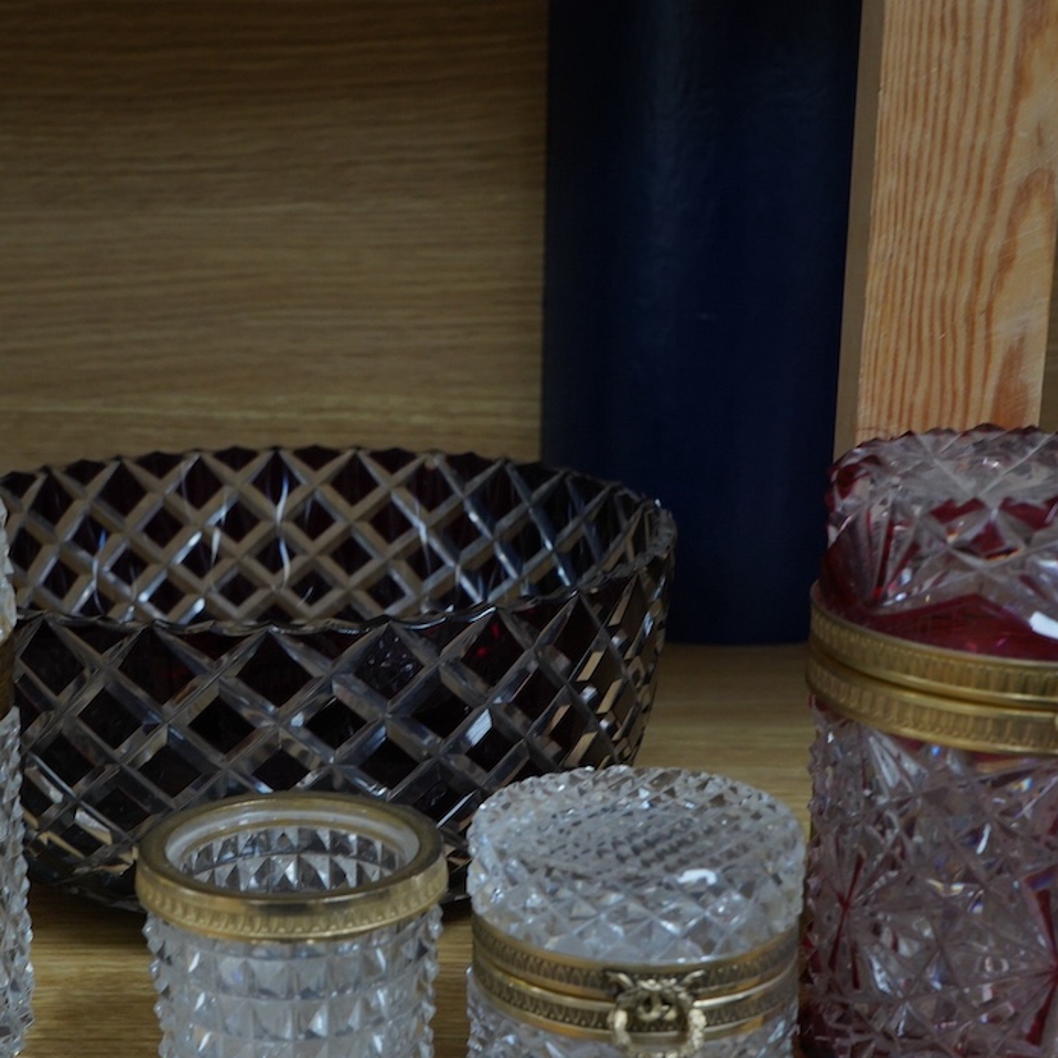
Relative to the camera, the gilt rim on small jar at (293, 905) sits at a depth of 68.9 centimetres.
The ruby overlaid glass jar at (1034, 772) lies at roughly 68.7 centimetres from the camera.
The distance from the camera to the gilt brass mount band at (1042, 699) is 67.6 centimetres.
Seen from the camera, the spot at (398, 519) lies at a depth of 95.8 centimetres.
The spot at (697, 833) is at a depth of 71.4 centimetres.
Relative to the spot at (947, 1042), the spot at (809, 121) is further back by 28.0 centimetres.
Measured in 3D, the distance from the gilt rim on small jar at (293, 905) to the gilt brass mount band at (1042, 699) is 18.6 centimetres.
